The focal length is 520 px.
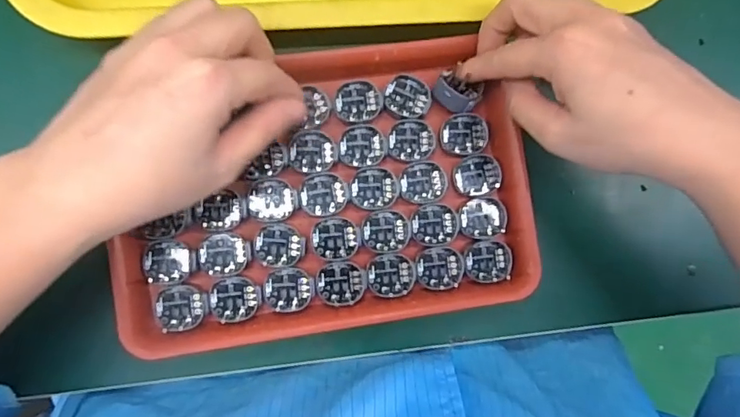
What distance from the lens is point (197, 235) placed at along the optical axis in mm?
296

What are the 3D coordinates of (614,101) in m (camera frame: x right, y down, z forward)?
(0.108, -0.048, 0.231)

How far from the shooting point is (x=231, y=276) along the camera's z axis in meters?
0.295

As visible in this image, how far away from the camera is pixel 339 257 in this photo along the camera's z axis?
0.303m

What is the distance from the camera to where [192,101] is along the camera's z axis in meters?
0.212

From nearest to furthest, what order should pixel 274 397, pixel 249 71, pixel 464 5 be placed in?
pixel 249 71 < pixel 274 397 < pixel 464 5

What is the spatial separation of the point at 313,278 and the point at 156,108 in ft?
0.433

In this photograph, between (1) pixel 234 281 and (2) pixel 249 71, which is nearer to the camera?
(2) pixel 249 71

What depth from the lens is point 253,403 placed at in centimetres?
25.9

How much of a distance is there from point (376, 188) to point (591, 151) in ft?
0.390

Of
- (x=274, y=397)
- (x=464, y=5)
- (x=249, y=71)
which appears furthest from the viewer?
(x=464, y=5)

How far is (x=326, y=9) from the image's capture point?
0.286 metres

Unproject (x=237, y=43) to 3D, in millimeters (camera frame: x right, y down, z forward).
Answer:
(-62, -77, 244)

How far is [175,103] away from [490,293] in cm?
20.1

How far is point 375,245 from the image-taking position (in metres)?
0.306

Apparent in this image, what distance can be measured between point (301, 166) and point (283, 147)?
15 mm

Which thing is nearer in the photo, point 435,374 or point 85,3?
point 435,374

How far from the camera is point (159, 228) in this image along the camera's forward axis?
0.289 meters

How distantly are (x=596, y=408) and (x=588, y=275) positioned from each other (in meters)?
0.104

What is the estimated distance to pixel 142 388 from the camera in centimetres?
30.3

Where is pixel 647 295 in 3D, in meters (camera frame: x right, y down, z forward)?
(0.178, 0.055, 0.334)

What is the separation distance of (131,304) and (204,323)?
0.039 meters
